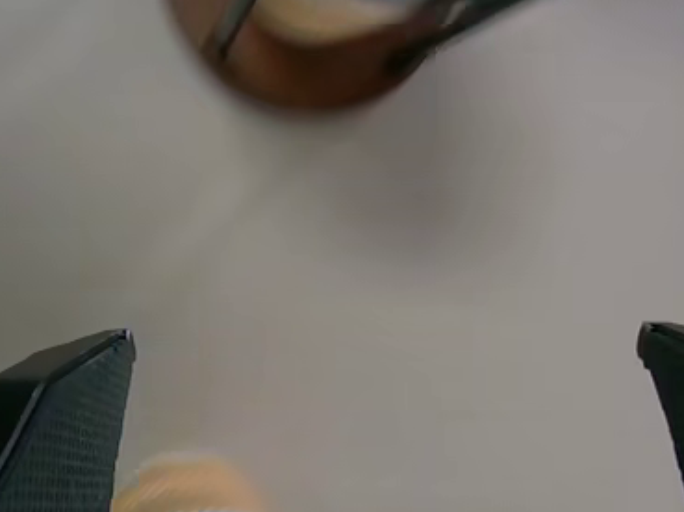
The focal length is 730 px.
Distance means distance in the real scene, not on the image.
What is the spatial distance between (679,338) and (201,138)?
20.0 cm

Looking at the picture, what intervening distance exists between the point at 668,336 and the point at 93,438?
0.249 ft

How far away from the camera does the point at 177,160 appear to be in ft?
0.863

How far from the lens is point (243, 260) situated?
275 millimetres

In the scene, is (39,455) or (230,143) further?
(230,143)

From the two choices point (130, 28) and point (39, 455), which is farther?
point (130, 28)

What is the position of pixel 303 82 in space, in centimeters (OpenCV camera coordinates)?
(-1.4, -6.4, 27.0)

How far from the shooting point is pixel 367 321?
295 millimetres

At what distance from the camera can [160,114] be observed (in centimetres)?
25.9

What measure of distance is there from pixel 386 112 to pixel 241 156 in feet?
0.195

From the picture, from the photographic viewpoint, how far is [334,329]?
0.290 meters

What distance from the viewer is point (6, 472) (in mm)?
63

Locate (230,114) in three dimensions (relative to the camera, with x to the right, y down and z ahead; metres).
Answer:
(-0.041, -0.052, 0.268)

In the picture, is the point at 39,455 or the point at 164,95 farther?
the point at 164,95

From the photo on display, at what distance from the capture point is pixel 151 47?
255 mm

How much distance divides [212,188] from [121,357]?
0.175m

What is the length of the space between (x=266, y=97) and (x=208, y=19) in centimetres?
3.4

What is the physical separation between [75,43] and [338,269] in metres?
0.127

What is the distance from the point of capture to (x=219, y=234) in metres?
0.271

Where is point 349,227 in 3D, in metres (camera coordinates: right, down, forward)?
(0.003, -0.011, 0.288)

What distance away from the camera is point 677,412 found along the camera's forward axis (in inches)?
3.83
